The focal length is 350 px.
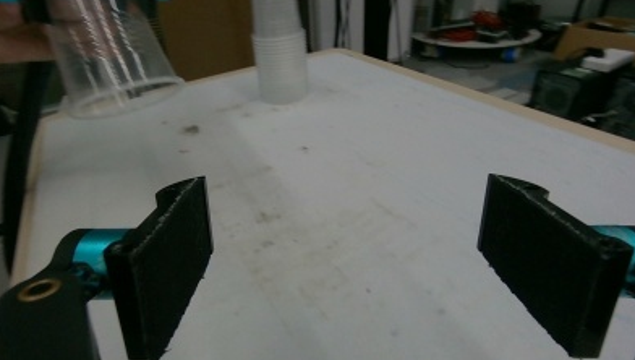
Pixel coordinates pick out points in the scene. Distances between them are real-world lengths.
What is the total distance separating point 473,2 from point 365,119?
2.874 metres

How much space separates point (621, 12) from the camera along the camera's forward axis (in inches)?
105.62

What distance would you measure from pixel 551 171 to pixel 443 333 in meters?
0.210

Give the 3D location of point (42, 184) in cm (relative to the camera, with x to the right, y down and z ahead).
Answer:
(-28.3, 0.4, 35.2)

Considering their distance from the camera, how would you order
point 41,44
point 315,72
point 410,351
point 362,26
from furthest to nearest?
point 362,26
point 315,72
point 41,44
point 410,351

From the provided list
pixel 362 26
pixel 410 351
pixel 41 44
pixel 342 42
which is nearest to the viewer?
pixel 410 351

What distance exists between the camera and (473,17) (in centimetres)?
261.6

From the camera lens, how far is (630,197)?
288mm

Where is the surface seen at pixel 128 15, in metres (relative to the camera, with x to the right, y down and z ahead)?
(-0.105, -0.091, 0.191)

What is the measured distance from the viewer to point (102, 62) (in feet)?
0.602

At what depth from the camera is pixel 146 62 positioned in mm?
195

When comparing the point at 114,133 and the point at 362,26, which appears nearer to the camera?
the point at 114,133

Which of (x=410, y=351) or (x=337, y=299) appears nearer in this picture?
(x=410, y=351)

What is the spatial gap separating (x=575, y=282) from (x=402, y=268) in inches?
6.93

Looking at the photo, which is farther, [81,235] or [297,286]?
[297,286]

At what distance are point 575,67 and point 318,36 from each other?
3.370ft

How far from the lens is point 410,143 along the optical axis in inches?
14.91

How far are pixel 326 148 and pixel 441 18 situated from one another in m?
3.045

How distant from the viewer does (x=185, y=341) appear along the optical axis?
20.3cm

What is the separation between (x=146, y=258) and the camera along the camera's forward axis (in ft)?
0.214

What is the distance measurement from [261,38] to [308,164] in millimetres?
197

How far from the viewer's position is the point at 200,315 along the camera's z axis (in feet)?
0.709

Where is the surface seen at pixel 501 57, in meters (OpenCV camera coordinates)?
(1.317, -0.878, 2.549)
